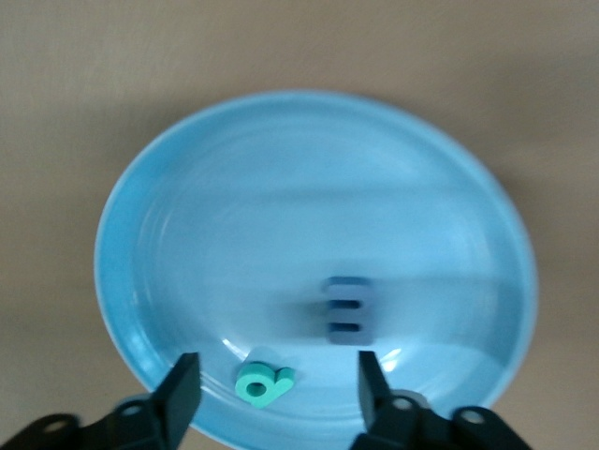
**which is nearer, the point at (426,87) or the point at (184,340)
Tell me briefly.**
The point at (426,87) sits closer.

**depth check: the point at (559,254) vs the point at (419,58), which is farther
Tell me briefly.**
I'd go with the point at (559,254).

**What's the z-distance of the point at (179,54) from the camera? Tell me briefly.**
It's 5.8 inches away.

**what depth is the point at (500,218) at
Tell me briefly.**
It's 5.6 inches away.

